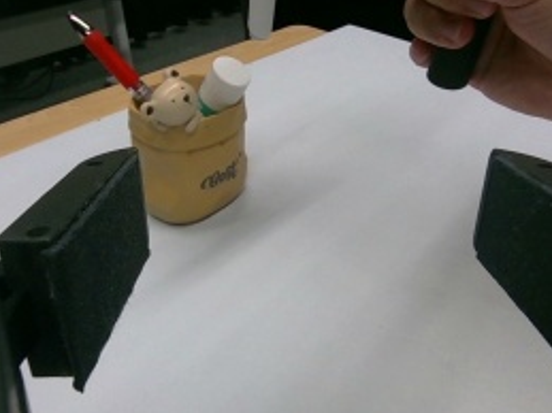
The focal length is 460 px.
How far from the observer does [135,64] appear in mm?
2098

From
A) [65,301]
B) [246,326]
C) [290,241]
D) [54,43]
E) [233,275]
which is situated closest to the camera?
[65,301]

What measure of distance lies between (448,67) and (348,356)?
165mm

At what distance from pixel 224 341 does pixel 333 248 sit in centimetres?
9.8

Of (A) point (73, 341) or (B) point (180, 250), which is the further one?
(B) point (180, 250)

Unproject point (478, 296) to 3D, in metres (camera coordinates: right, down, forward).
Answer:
(0.120, 0.054, 0.275)

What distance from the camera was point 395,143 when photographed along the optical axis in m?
0.408

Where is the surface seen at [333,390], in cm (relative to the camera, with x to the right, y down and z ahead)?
(2.8, 9.1, 22.9)

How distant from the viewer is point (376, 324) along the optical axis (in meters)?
0.260

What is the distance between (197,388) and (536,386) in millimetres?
169

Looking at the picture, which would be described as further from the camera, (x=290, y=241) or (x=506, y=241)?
(x=290, y=241)

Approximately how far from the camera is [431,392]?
22.8 cm

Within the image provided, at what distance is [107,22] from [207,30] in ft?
2.699

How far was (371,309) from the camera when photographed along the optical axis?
268 mm

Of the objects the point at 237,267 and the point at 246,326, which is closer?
the point at 246,326

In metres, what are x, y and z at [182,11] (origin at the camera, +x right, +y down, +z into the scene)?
(-0.485, -1.010, 2.376)

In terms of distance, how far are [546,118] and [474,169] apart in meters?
0.133

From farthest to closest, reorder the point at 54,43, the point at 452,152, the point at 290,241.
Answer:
the point at 54,43 → the point at 452,152 → the point at 290,241

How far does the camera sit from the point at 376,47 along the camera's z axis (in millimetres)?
596

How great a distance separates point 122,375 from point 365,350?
12.6 centimetres

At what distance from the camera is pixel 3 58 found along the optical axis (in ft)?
5.091

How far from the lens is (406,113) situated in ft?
1.486

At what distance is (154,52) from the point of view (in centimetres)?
222.5
